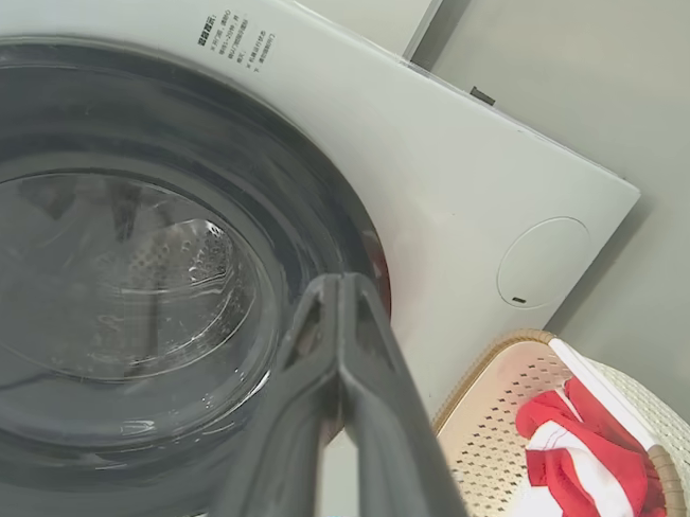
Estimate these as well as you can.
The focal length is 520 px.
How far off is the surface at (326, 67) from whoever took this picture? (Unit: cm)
~41.5 cm.
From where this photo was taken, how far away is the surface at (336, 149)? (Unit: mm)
~441 mm.
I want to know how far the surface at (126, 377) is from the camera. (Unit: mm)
~550 mm.
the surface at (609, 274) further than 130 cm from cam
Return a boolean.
False
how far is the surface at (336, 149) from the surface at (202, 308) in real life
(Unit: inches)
~8.6 in.
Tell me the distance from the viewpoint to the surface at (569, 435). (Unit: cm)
~44.0 cm.
